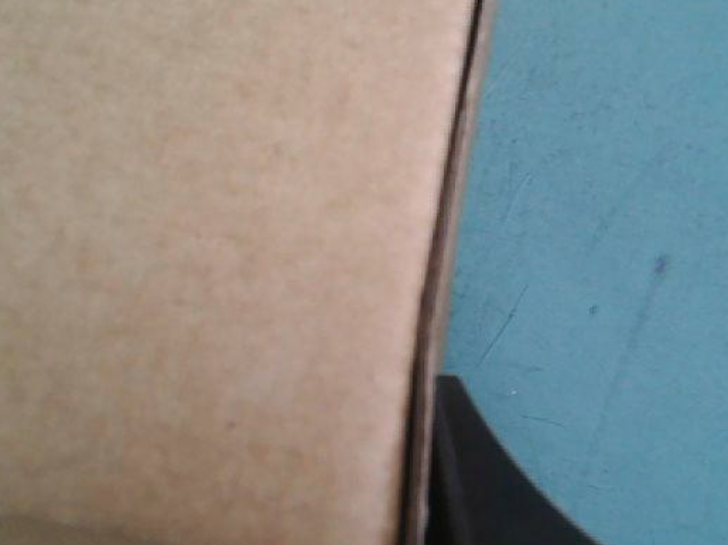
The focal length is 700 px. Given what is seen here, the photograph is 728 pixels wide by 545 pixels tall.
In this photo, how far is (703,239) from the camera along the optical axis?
31.8cm

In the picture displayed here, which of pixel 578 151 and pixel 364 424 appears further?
pixel 578 151

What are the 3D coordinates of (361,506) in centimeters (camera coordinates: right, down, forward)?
(0.0, 2.7, 8.2)

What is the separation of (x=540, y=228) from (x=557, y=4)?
11.5 cm

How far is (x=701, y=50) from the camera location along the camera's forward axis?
33.5 cm

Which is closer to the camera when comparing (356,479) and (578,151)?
(356,479)

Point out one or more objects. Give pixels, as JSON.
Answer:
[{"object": "board", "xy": [197, 225]}]

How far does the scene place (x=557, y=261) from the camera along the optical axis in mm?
319

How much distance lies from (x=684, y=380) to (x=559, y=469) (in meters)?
0.069

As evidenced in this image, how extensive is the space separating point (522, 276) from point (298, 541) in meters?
0.260

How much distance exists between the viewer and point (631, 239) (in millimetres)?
320

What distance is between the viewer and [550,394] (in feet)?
1.015

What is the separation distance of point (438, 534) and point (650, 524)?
0.840ft

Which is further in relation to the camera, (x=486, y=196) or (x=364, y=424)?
(x=486, y=196)

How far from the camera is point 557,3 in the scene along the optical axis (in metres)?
0.341

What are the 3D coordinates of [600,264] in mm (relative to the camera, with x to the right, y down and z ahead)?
(109, -4, 318)

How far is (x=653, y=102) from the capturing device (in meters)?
0.331

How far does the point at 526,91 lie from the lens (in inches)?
13.13
